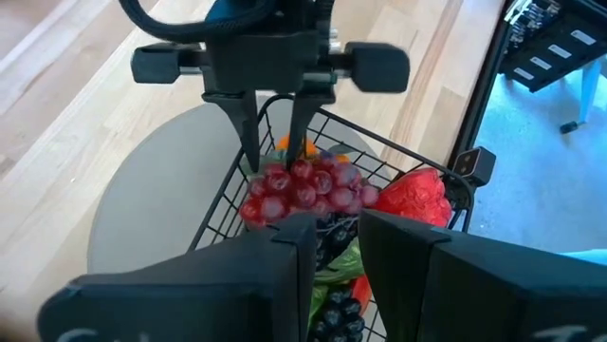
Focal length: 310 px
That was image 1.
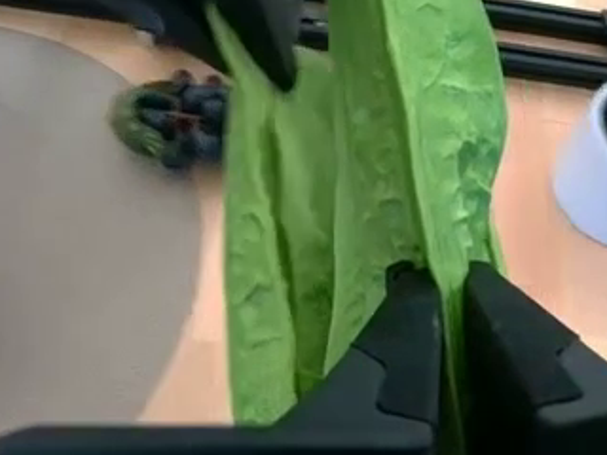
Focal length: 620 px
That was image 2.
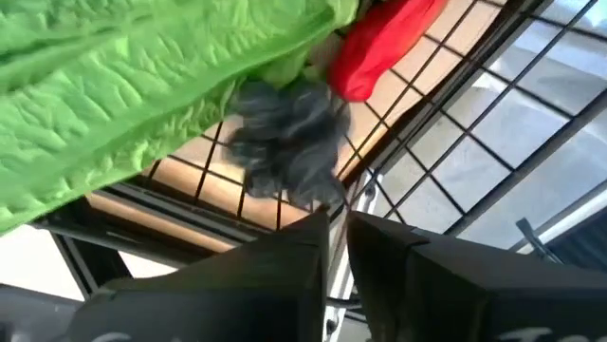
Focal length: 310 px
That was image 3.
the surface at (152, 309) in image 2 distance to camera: 0.38 m
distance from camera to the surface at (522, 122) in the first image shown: 1.78 m
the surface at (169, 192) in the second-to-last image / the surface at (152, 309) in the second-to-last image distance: 0.08 m
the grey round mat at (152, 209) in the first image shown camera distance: 0.36 m
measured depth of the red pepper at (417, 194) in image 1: 0.28 m
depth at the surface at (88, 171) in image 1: 0.36 m
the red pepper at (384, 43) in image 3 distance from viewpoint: 0.18 m
